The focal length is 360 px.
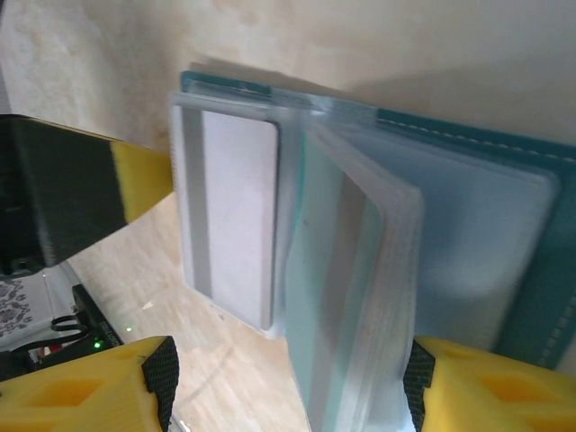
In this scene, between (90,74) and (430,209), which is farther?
(90,74)

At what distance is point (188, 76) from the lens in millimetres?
160

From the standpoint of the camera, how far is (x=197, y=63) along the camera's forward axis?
153 mm

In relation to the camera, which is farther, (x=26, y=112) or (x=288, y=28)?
(x=26, y=112)

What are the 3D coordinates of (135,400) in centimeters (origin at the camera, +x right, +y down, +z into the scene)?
(-3.1, 3.6, 7.0)

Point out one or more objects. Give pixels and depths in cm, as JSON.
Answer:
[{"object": "white-grey card", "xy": [238, 217], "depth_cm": 13.5}]

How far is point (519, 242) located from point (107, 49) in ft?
0.76

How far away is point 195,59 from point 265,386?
0.17 meters

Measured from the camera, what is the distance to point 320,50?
0.11 m

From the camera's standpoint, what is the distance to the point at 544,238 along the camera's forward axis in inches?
3.17

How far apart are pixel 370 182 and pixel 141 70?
16.0cm

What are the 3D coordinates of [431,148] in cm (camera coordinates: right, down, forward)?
(3.8, -1.9, 9.3)

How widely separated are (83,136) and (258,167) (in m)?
0.07

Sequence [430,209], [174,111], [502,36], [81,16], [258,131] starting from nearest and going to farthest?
[502,36], [430,209], [258,131], [174,111], [81,16]

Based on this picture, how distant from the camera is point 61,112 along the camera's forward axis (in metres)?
0.30

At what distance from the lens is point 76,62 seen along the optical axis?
24.9cm

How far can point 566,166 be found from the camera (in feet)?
0.24

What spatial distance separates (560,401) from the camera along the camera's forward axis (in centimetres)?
6.0
